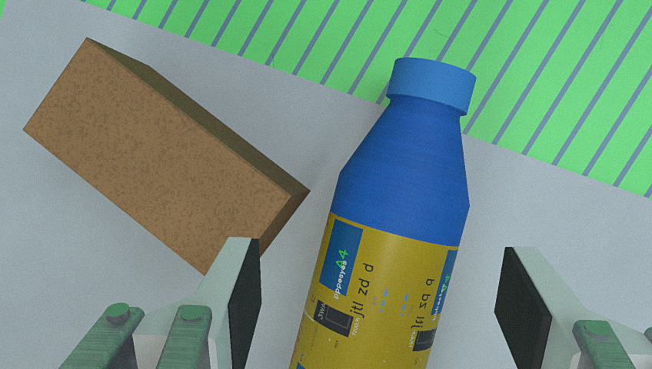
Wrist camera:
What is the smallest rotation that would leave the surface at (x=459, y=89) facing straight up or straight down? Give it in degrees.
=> 37°.
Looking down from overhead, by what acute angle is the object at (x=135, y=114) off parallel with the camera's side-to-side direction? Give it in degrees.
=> 37°.
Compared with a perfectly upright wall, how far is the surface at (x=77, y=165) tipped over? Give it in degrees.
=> 89°.
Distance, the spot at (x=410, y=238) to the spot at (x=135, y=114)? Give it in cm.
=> 10.0cm.
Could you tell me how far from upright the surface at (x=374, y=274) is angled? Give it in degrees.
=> 83°.
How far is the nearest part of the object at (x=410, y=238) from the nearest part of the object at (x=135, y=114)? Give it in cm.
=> 1.2cm.
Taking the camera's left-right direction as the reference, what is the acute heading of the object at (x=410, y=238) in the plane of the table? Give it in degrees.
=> 75°.
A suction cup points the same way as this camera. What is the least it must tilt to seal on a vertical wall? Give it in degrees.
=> 84°.
